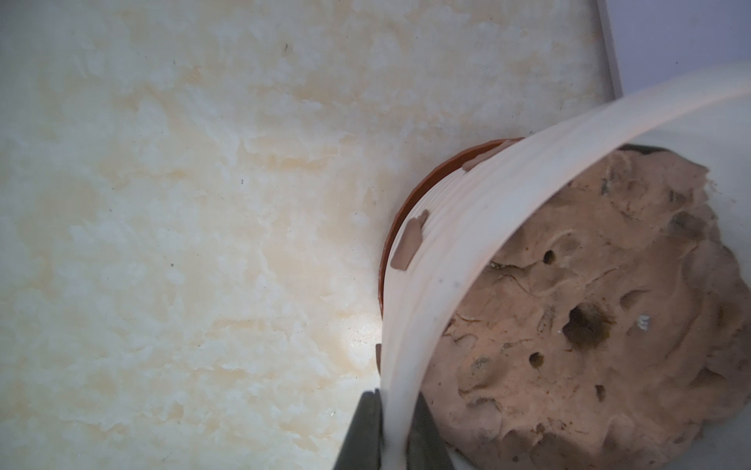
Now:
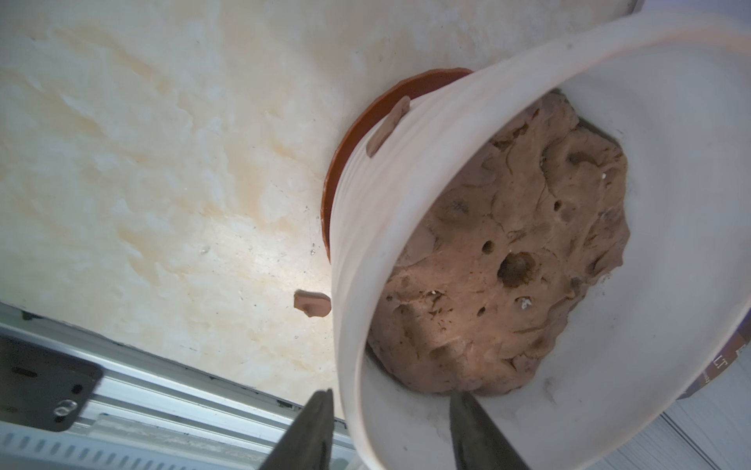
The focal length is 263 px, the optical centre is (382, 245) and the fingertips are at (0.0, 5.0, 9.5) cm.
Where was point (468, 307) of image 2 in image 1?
[582, 409]
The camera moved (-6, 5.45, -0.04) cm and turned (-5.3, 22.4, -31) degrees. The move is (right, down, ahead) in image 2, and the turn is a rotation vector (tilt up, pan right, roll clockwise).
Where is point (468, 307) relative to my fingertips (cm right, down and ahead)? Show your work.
Match in image 1: (582, 409)
Lens distortion: small
With the camera's turn undone = (582, 409) rotated by (5.3, -22.4, 31) degrees = (368, 401)
Disparity in x = 368 - 468 = -100 px
Pixels from centre = 368 - 382 = -14 px
Depth = (focal length × move right - pixels from centre × move ahead) / disparity = (263 × (-6) - (-14) × (-0.04)) / (-100) = (-1578 - 0.56) / (-100) = -1578.56 / (-100) = 15.8 cm
Right of the camera ≈ 5.1 cm
Down from the camera ≈ 3.4 cm
From the fingertips = (right, down, depth) - fingertips = (5.1, 3.4, 15.8) - (0.0, 5.0, 9.5) = (5.1, -1.6, 6.3) cm
Would closing now pinch that exact spot? no
